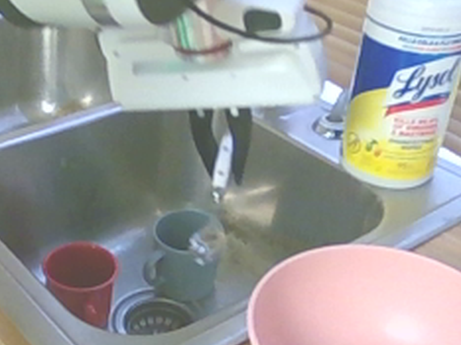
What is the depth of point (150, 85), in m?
0.71
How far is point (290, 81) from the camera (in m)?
0.66
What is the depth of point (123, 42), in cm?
68.9
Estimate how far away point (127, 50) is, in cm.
69.7
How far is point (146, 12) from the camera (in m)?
0.54
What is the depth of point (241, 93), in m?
0.69
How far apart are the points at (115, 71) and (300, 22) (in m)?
0.17
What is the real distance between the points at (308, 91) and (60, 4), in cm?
23.1
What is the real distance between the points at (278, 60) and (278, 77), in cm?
1.7
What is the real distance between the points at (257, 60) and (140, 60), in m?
0.10
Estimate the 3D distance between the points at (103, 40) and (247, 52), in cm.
12.9
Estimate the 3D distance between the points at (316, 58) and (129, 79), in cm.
17.0
